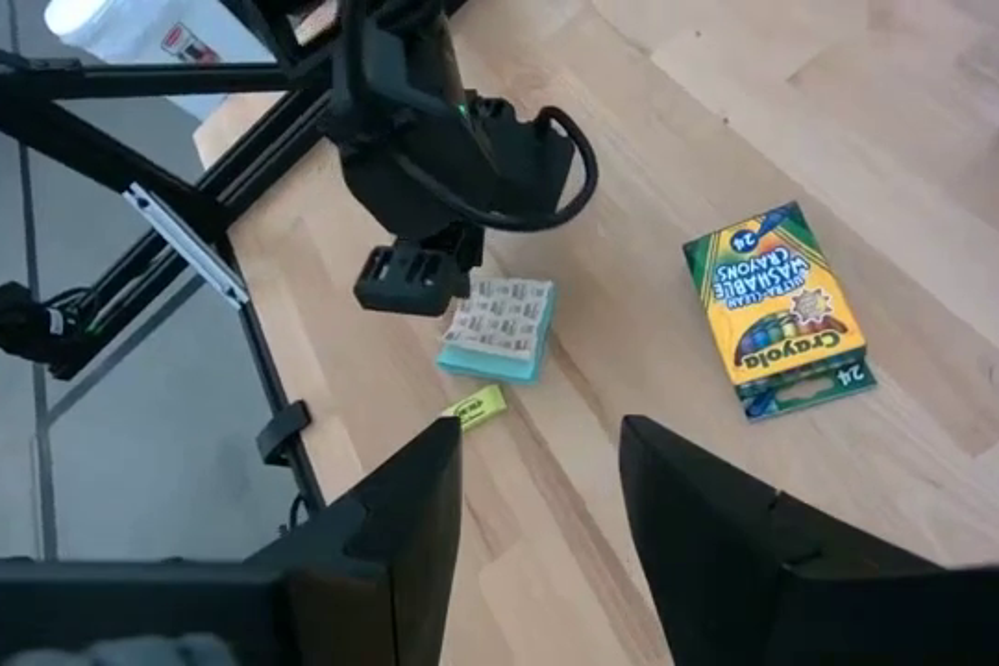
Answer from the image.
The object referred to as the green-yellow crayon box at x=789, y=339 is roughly 11.5 cm long.
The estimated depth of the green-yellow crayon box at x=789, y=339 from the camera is 33.5 cm.
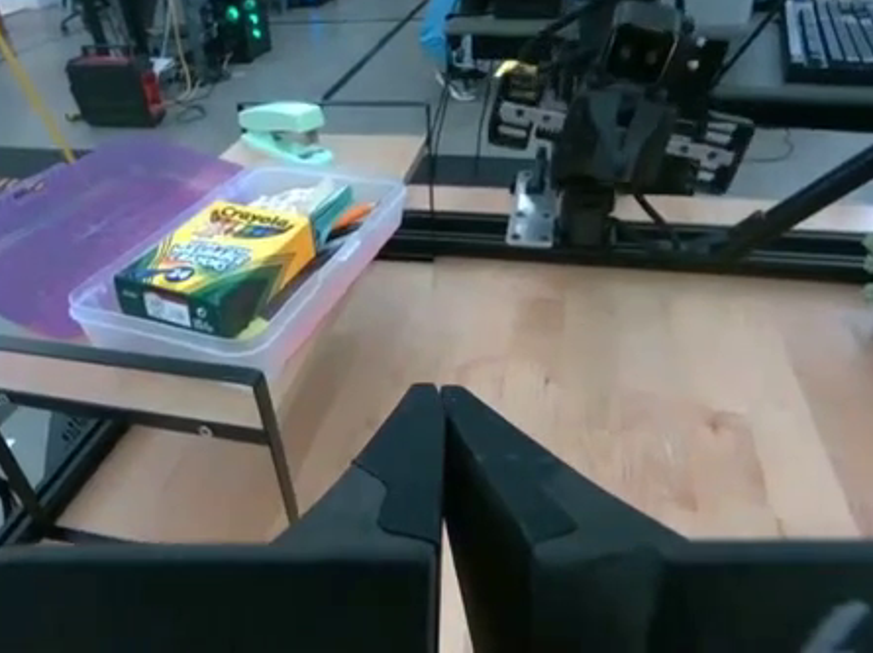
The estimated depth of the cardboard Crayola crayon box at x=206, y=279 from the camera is 34.2 cm.
